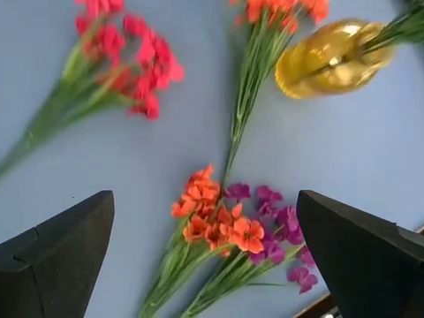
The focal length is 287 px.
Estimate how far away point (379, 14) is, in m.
0.336
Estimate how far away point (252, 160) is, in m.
0.346
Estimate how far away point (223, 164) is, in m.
0.344
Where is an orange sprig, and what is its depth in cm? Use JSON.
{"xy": [215, 222], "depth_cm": 31.9}
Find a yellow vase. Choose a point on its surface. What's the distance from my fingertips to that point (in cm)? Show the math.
Where the fingertips would meet: pixel (213, 204), depth ≈ 10.9 cm
Yellow vase: pixel (330, 57), depth ≈ 24.6 cm
Forward = object depth − fingertip depth = 24.6 − 10.9 = 13.7 cm
Right of the fingertips ≈ 11.5 cm
Down from the fingertips ≈ -10.3 cm
Distance = √(forward² + right² + down²) = √(13.7² + 11.5² + (-10.3)²) = 20.6 cm
